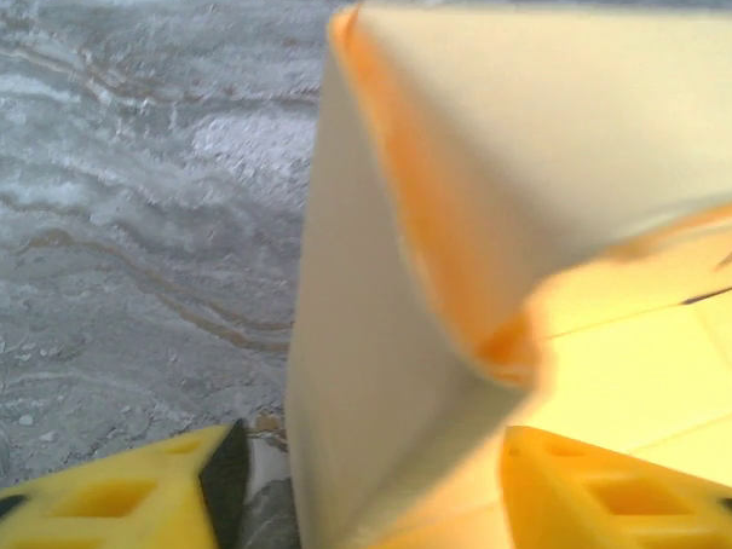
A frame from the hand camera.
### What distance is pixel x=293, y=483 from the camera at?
Pixel x=293, y=483 sits about 0.116m away.

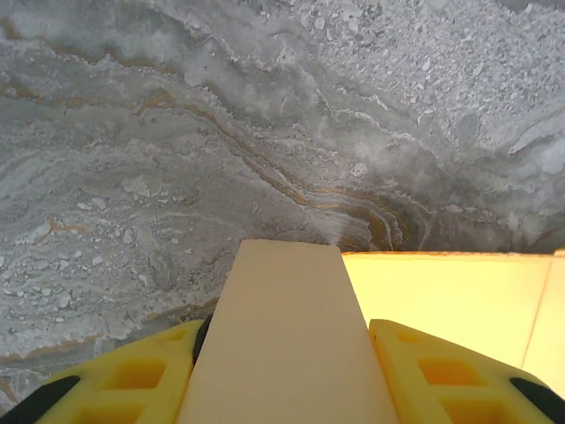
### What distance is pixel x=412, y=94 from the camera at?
Pixel x=412, y=94 sits about 0.139m away.

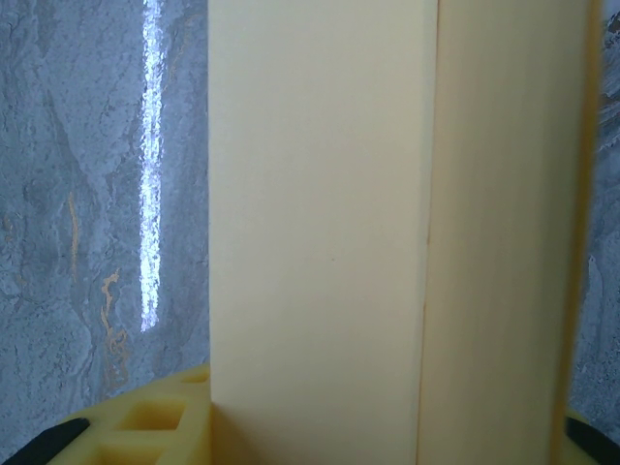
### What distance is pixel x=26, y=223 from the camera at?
Pixel x=26, y=223 sits about 0.171m away.

